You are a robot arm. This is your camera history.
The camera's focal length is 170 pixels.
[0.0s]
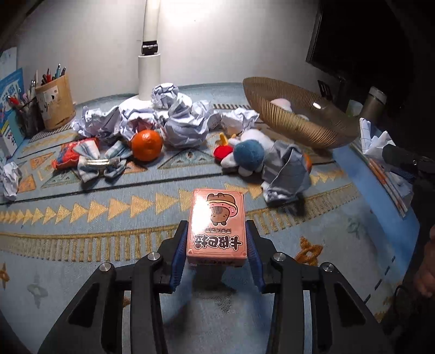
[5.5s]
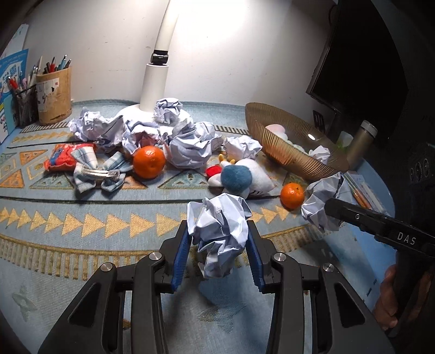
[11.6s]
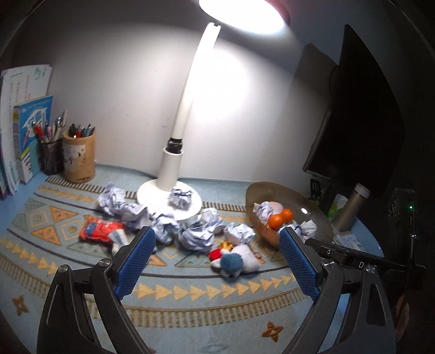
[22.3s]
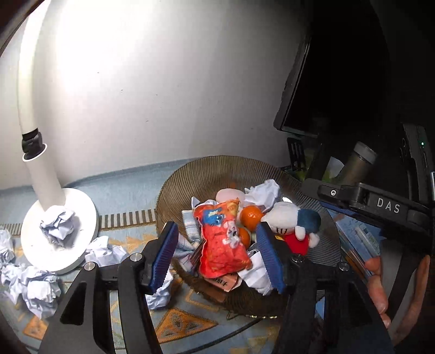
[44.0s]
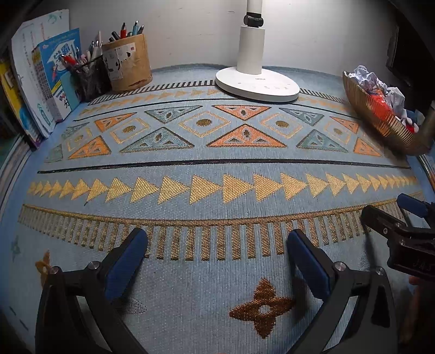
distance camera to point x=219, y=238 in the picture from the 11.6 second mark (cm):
34.3
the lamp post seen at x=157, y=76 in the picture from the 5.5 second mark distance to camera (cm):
26.0
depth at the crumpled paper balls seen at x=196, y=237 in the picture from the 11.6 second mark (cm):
27.7
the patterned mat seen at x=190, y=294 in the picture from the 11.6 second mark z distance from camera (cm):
21.5
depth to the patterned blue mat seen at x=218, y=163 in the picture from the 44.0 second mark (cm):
15.5
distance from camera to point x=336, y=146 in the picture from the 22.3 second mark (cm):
31.8
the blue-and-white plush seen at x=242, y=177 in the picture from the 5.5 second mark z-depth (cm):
19.5
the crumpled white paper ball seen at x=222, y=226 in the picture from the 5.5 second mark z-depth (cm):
10.2
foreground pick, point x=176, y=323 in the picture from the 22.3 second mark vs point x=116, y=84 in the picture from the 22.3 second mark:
point x=176, y=323 in the picture from the 22.3 second mark
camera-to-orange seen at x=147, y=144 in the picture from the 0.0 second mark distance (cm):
18.7
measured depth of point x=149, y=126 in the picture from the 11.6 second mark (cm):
39.2
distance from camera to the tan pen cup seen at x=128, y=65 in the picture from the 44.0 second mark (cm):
23.2
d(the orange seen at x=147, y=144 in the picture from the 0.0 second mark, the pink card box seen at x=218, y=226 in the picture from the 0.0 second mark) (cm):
13.6
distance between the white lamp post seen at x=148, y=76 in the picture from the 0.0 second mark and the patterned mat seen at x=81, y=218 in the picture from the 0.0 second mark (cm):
28.1
